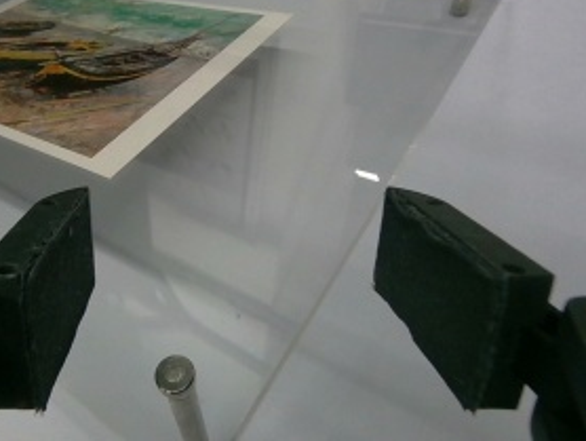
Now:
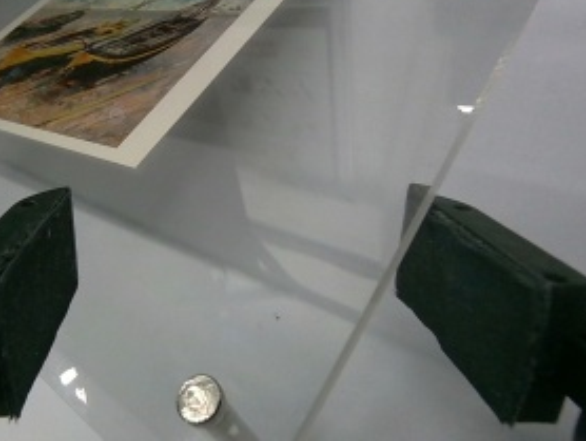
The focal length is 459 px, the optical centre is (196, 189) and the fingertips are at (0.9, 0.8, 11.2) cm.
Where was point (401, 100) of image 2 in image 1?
[310, 157]
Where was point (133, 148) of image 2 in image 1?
[108, 161]
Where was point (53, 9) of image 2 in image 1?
[22, 14]
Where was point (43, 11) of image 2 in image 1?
[10, 13]
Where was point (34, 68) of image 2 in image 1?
[2, 68]
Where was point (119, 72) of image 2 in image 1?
[92, 89]
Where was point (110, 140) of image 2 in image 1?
[85, 150]
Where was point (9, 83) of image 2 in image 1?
out of view
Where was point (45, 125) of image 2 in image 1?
[15, 125]
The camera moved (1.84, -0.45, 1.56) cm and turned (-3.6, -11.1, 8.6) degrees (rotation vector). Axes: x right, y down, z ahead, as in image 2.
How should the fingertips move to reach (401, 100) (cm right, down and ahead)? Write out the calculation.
Same point in image 1: (310, 157)
Lens distortion: small
Without the rotation = (310, 157) rotated by (3.6, 11.1, -8.6) degrees = (402, 100)
Parallax in x = 402 - 401 = 1 px, too small to triangulate
Depth by eye ~ 15.4 cm
Right of the camera = (x - centre x) * depth / focal length = (401 - 196) * 15.4 / 459 = 6.9 cm
Down from the camera = (y - centre y) * depth / focal length = (100 - 189) * 15.4 / 459 = -3.0 cm
From the fingertips = (right, down, depth) - fingertips = (6.9, -3.0, 15.4) - (0.9, 0.8, 11.2) = (6.0, -3.8, 4.2) cm
Between the fingers? no
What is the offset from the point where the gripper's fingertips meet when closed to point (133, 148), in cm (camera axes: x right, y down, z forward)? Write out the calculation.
Same point in image 1: (108, 161)
Lens distortion: small
Without the rotation = (108, 161) rotated by (3.6, 11.1, -8.6) degrees = (192, 139)
Parallax in x = 192 - 133 = 59 px
Pixels from centre = 192 - 196 = -4 px
Depth = (focal length * move right - pixels from centre * move ahead) / parallax = (459 * 1.84 - (-4) * 1.56) / 59 = (844.56 - (-6.24)) / 59 = 850.8 / 59 = 14.4 cm
Right of the camera = (x - centre x) * depth / focal length = (133 - 196) * 14.4 / 459 = -2.0 cm
Down from the camera = (y - centre y) * depth / focal length = (148 - 189) * 14.4 / 459 = -1.3 cm
From the fingertips = (right, down, depth) - fingertips = (-2.0, -1.3, 14.4) - (0.9, 0.8, 11.2) = (-2.9, -2.1, 3.2) cm
Between the fingers? no
